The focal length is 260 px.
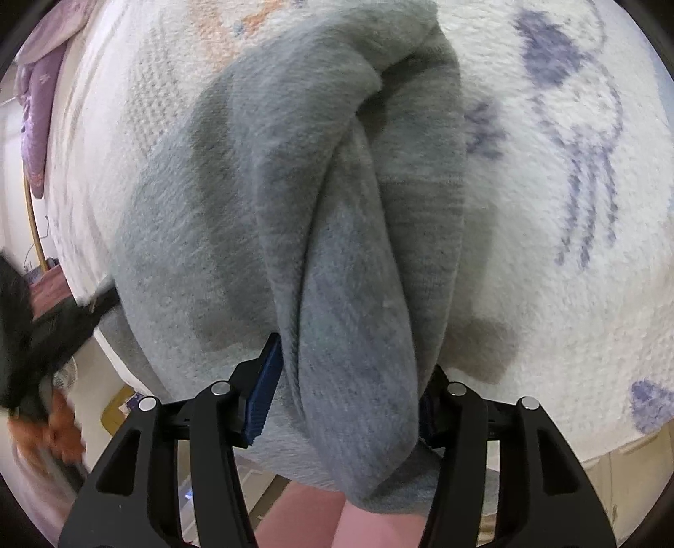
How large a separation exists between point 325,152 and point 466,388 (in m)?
0.087

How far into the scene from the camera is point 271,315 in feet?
0.359

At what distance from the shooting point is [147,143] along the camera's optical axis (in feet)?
0.340

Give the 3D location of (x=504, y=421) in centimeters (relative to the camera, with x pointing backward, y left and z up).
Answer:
(-6.3, -5.6, -4.8)

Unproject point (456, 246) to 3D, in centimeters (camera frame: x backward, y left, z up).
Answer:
(-7.5, -3.7, 0.9)

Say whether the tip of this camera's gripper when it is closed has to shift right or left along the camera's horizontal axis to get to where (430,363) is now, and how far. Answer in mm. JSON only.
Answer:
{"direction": "right", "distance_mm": 32}

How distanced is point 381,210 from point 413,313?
0.114 feet

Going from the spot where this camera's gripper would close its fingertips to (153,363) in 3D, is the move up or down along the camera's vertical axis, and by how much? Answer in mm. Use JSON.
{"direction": "down", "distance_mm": 35}

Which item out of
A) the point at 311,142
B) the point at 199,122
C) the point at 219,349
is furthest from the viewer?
the point at 219,349

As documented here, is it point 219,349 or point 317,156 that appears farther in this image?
point 219,349

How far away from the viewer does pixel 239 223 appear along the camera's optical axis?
0.328ft

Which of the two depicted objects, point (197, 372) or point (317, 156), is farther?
point (197, 372)

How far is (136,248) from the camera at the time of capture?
0.127m

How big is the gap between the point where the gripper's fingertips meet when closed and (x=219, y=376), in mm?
75

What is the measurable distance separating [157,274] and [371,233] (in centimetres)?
12.9

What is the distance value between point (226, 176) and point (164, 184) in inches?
1.68

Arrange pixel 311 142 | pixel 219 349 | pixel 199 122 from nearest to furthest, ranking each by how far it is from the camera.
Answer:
pixel 311 142 < pixel 199 122 < pixel 219 349

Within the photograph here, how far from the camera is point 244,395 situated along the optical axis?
0.076m

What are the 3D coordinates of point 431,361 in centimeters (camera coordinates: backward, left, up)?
(-8.3, -3.3, -3.0)

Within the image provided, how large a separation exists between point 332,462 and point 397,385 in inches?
1.86

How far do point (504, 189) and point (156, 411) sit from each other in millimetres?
141

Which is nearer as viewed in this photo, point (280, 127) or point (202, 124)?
point (280, 127)

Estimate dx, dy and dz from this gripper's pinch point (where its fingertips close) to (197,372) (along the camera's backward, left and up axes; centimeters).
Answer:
(-1.3, 9.0, -2.6)

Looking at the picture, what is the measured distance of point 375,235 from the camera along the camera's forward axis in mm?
72

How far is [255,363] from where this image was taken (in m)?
0.092

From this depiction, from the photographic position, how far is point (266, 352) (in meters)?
0.099

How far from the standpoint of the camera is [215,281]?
0.114 meters
